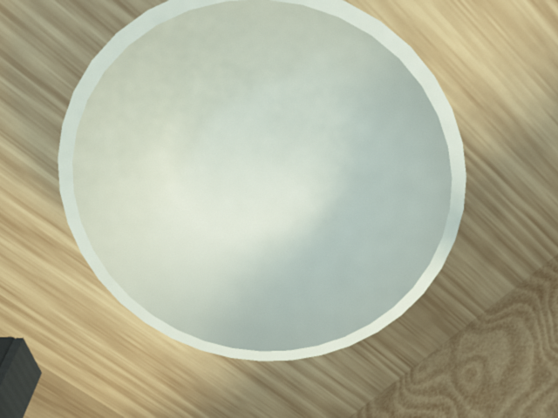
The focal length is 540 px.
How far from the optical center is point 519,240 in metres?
0.146

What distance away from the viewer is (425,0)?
0.123 meters

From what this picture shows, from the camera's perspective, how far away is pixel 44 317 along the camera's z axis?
0.166 m

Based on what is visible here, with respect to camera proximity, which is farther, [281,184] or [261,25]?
[281,184]

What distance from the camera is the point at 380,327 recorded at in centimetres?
12.9

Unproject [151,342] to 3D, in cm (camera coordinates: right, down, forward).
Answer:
(-3.9, 4.1, 16.8)

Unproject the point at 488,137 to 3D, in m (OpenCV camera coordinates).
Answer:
(0.054, -0.018, 0.135)

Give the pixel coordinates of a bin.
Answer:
[499, 295]

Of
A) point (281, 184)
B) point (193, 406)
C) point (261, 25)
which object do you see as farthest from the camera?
point (193, 406)

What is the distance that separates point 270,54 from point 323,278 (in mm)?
59

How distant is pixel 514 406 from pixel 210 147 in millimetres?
97

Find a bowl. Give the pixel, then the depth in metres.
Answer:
(261, 174), 0.139 metres

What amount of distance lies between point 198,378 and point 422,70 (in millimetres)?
119

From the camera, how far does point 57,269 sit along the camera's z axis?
159mm

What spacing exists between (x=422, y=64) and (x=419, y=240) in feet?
0.139

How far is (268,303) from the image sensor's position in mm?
142

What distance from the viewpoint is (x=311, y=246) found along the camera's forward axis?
0.475ft

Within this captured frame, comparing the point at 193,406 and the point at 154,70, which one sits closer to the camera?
the point at 154,70

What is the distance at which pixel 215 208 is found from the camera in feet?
0.470
